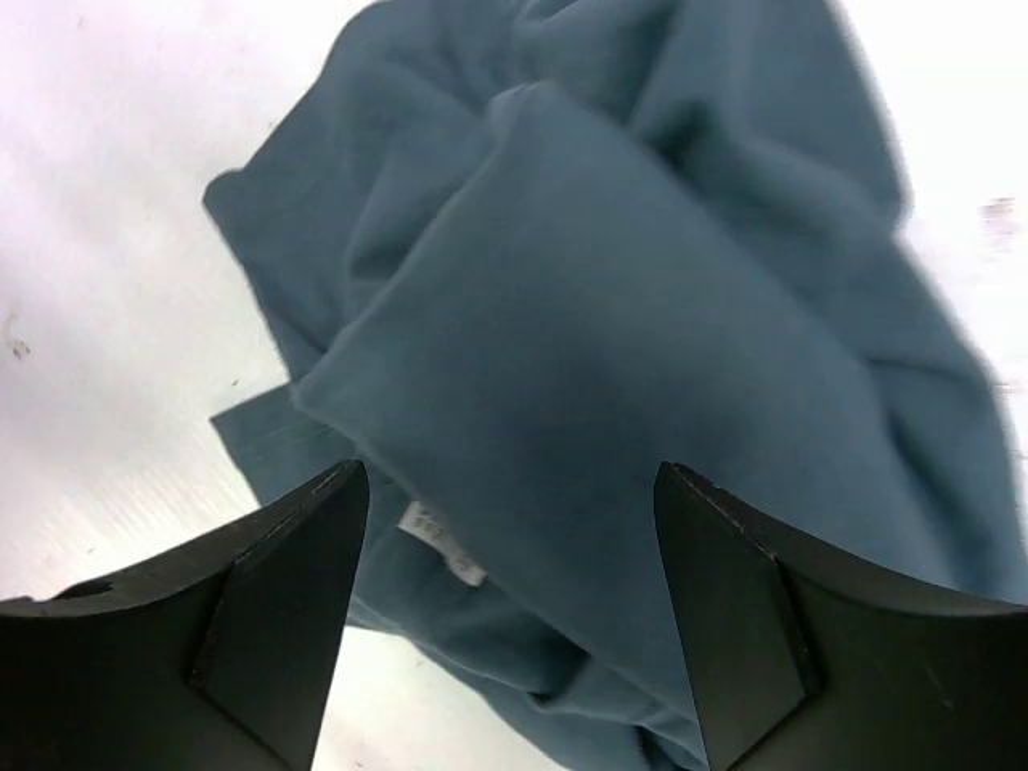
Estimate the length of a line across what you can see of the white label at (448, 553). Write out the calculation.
True size ≈ 2.8 cm
Opposite edges: (407, 512), (480, 585)
Apparent size = √((480 - 407)² + (585 - 512)²) = 103 px
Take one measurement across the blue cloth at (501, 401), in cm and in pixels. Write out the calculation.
True size ≈ 22.2 cm
Opposite edges: (265, 498), (894, 240)
Apparent size = √((894 - 265)² + (498 - 240)²) = 680 px
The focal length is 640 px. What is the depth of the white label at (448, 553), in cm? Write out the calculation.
Distance from the camera = focal length × true size / apparent size = 640 × 2.8 / 103 = 17.4 cm
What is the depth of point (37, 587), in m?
0.256
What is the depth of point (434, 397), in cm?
15.3
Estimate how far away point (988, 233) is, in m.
0.211
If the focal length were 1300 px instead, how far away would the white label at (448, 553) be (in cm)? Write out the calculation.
Distance from the camera = focal length × true size / apparent size = 1300 × 2.8 / 103 = 35.3 cm
